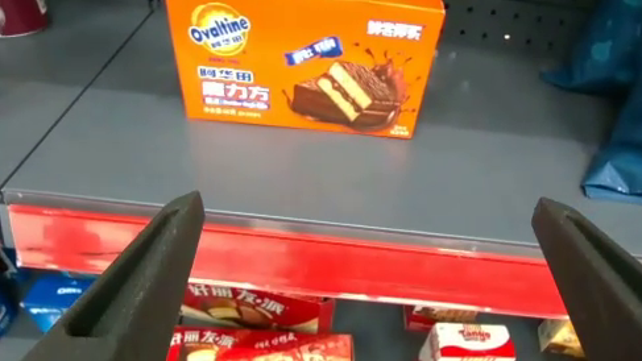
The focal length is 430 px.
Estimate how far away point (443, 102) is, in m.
0.40
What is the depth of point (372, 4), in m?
0.27
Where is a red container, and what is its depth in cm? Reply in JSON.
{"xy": [1, 9], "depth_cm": 37.4}
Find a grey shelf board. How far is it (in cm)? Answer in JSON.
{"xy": [443, 189], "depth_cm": 31.3}
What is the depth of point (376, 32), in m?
0.29
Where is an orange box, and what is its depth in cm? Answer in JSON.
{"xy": [306, 55], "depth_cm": 29.7}
